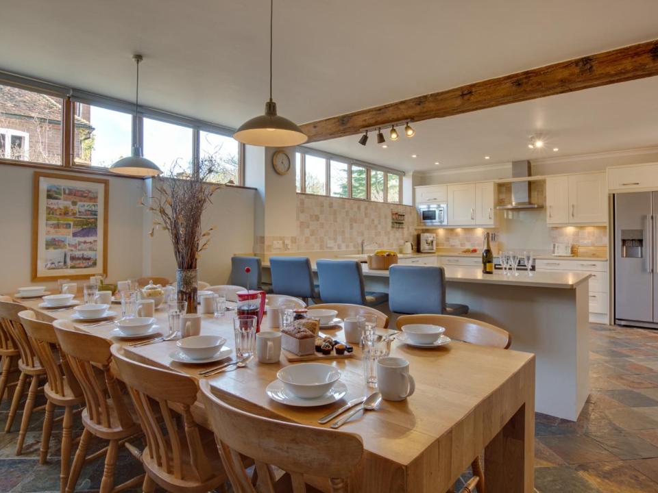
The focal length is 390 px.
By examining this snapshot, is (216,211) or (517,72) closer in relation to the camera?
(517,72)

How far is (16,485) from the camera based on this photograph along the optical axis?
1.82 m

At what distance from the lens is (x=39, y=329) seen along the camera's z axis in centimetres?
163

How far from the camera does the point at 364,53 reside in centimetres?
275

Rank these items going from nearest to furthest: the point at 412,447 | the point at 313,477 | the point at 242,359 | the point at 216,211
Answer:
the point at 412,447 < the point at 313,477 < the point at 242,359 < the point at 216,211

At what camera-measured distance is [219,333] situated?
1.76m

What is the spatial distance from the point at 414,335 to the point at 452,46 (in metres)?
2.11

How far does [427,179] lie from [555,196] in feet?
7.76

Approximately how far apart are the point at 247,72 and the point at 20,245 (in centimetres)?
228

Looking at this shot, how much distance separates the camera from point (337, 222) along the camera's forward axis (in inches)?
224

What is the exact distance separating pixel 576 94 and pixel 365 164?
340 centimetres

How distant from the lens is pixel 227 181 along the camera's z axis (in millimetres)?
4513

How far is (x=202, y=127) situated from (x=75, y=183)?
1.50 m

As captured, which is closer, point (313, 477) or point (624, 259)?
point (313, 477)

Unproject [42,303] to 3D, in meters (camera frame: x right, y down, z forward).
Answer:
(-1.88, 0.38, 2.53)

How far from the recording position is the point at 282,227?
480 centimetres

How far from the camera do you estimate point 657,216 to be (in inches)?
188

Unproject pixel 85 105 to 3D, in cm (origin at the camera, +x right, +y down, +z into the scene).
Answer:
(-221, -128, 349)

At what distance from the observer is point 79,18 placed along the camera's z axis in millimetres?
2323

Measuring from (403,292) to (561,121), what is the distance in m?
3.03

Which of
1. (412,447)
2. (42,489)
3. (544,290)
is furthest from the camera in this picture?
(544,290)

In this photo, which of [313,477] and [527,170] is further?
[527,170]

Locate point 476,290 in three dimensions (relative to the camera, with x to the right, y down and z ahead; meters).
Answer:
(1.13, 0.34, 2.96)
